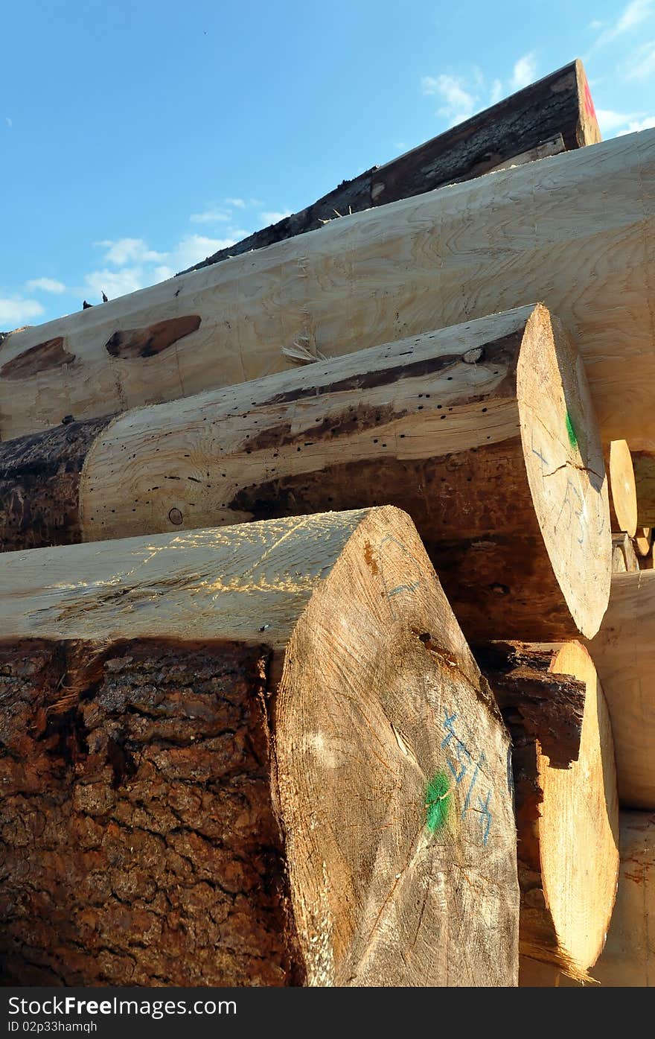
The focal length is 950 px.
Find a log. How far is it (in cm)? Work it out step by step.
Pixel: (457, 155)
Endpoints: (189, 267), (591, 96)
Size in the image = √((591 − 189)² + (267 − 96)²) = 437 px
Real size ≈ 190.0 cm
Depth = focal length × real size ÷ size in the image = 950 × 190.0 ÷ 437 = 413.0 cm
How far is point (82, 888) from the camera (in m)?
1.757
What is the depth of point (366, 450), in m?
2.452
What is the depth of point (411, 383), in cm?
246.8
